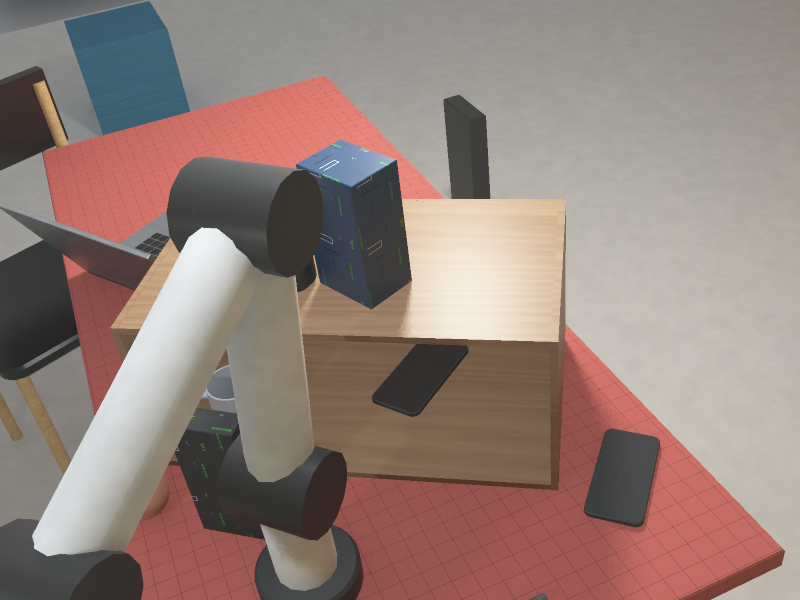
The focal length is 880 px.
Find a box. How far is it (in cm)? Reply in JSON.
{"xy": [360, 223], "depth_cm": 93.8}
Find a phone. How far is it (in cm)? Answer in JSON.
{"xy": [419, 377], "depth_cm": 123.3}
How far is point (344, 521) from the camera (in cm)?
107.0
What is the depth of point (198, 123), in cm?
201.8
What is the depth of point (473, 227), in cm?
111.8
